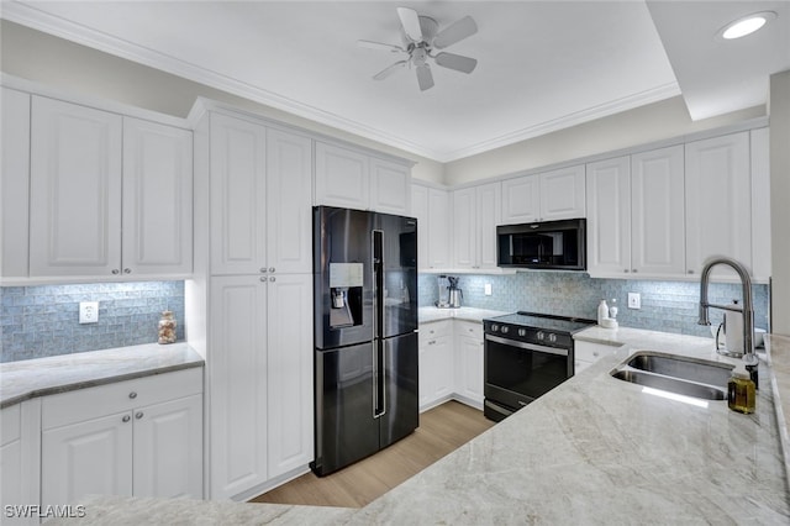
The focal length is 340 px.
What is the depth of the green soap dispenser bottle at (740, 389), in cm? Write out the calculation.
Endpoints: (745, 365), (743, 414)
Physical size: about 17.2 cm
Apparent size = sqrt((745 - 743)^2 + (414 - 365)^2) = 49 px
Distance from the camera = focal length * physical size / apparent size = 340 * 17.2 / 49 = 119.3 cm
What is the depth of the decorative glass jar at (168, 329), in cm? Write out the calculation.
Endpoints: (167, 310), (167, 344)
Physical size: about 23.0 cm
Apparent size = 344 - 310 = 34 px
Distance from the camera = focal length * physical size / apparent size = 340 * 23.0 / 34 = 230.0 cm
